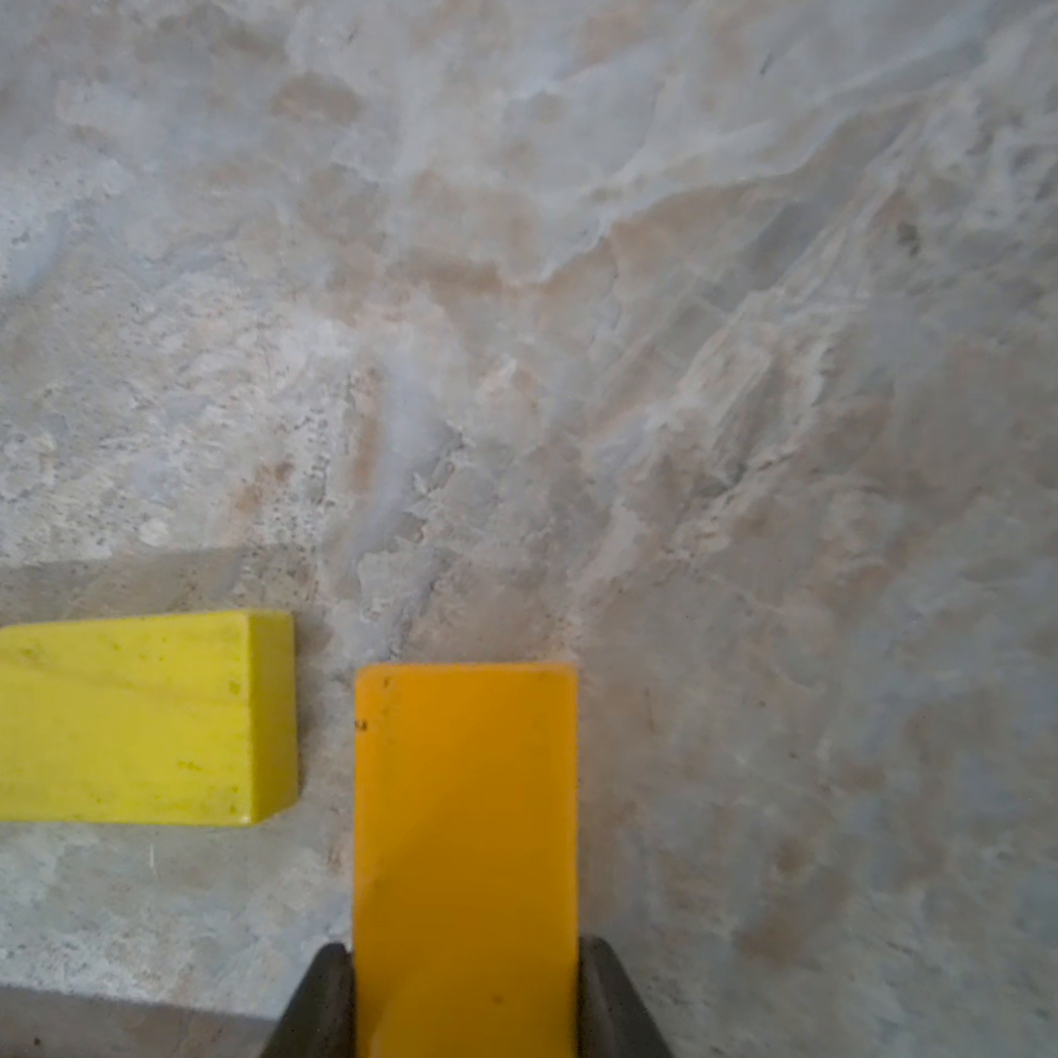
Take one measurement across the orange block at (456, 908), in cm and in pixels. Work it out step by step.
True size ≈ 2.7 cm
Opposite edges: (354, 908), (576, 908)
Apparent size = 576 - 354 = 222 px
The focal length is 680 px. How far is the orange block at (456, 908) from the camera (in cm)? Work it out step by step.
Depth = focal length × true size / apparent size = 680 × 2.7 / 222 = 8.3 cm
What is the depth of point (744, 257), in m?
0.098
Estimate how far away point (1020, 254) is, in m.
0.089
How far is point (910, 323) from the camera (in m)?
0.092
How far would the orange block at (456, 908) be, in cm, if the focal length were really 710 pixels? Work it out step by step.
Depth = focal length × true size / apparent size = 710 × 2.7 / 222 = 8.6 cm
